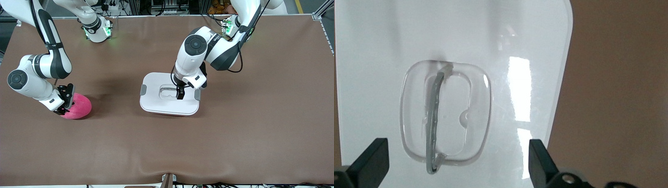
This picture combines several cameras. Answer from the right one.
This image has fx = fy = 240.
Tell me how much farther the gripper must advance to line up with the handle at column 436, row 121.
approx. 8.8 centimeters
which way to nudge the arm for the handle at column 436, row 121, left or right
left
